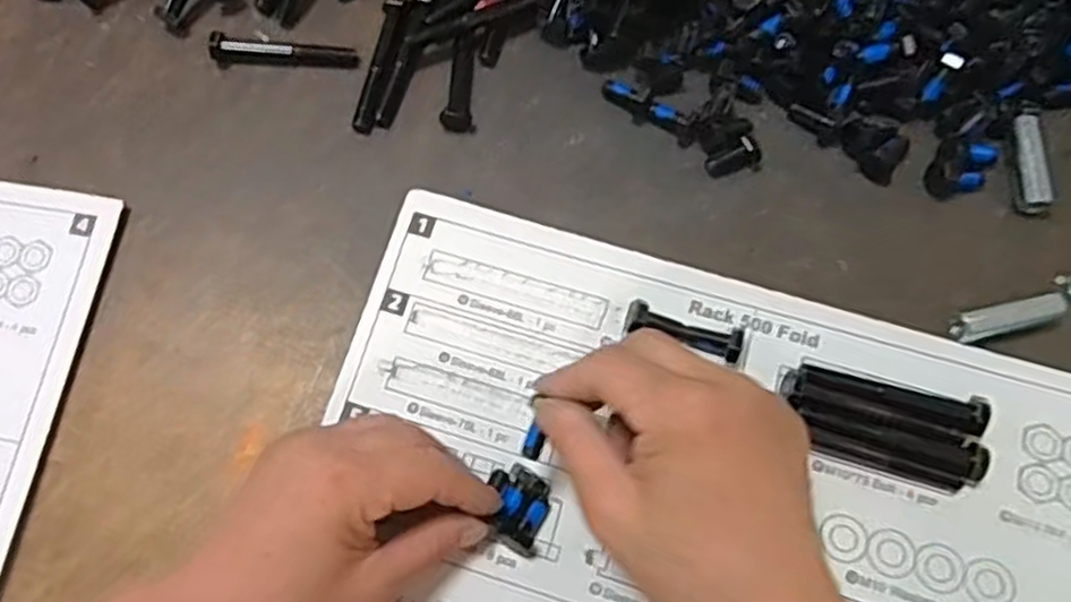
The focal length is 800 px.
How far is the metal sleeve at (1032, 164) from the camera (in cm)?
39.6
